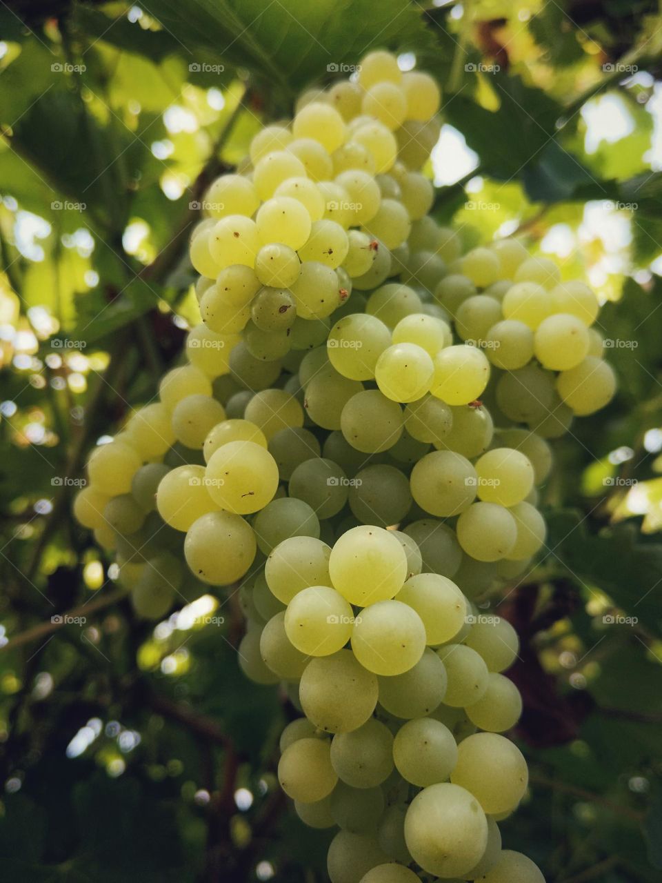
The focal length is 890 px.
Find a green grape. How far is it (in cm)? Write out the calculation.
Pixel: (338, 692)
Edge pixels: (323, 656), (352, 729)
Span in pixels = sqrt((352 - 323)**2 + (729 - 656)**2) = 79 px
Physical span ~ 1.5 cm
Depth = focal length * physical span / span in pixels = 890 * 1.5 / 79 = 16.9 cm
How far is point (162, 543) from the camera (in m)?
0.228
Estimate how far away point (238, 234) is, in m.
0.205
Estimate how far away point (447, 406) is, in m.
0.206
